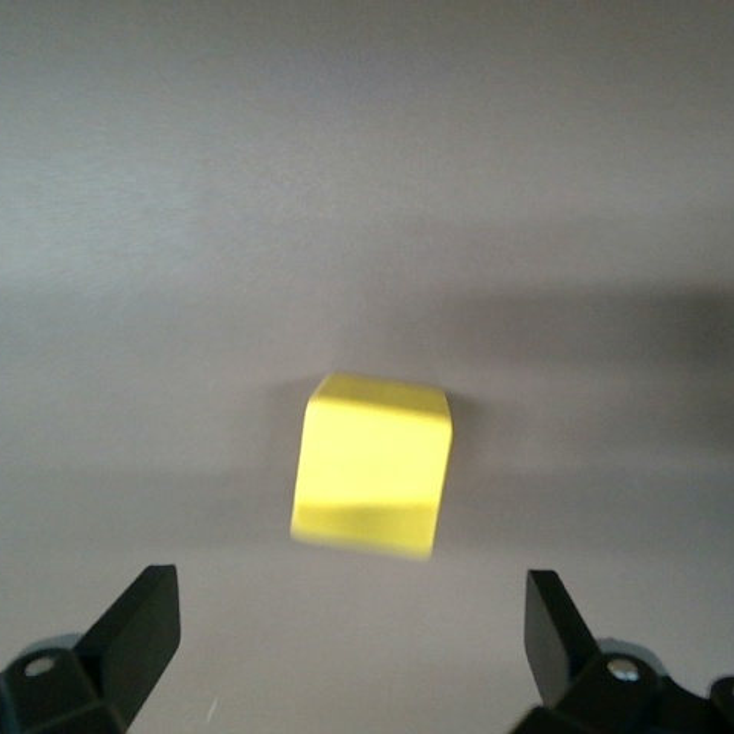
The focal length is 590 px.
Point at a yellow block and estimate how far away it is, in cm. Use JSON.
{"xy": [378, 435], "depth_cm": 19.3}
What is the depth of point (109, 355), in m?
0.24
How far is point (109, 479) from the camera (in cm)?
25.1
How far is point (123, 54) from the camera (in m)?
0.22
